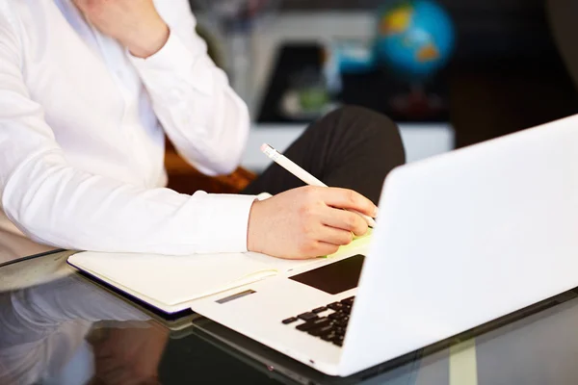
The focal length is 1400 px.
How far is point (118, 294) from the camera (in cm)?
136.4
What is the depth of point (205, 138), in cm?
179.1
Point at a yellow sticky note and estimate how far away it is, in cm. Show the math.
Position in the image: (354, 243)
Opposite edges: (322, 257), (372, 232)
Size in pixels = √((372 − 322)² + (257 − 232)²) = 56 px
Actual size ≈ 5.8 cm
Depth = focal length × actual size / size in pixels = 1400 × 5.8 / 56 = 145.0 cm
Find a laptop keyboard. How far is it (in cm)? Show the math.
Position in the image: (326, 320)
Opposite edges: (284, 323), (349, 316)
Size in pixels = √((349 − 284)² + (323 − 316)²) = 65 px
Actual size ≈ 5.8 cm
Depth = focal length × actual size / size in pixels = 1400 × 5.8 / 65 = 124.9 cm
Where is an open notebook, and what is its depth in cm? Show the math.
Position in the image: (184, 272)
Opposite edges: (74, 267), (369, 238)
Size in pixels = √((369 − 74)² + (267 − 238)²) = 296 px
Actual size ≈ 29.1 cm
Depth = focal length × actual size / size in pixels = 1400 × 29.1 / 296 = 137.6 cm
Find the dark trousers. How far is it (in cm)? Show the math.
Position in the image: (341, 153)
Opposite edges: (243, 192), (399, 138)
Size in pixels = √((399 − 243)² + (192 − 138)²) = 165 px
Actual size ≈ 20.5 cm
Depth = focal length × actual size / size in pixels = 1400 × 20.5 / 165 = 173.9 cm
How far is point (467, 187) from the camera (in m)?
1.15
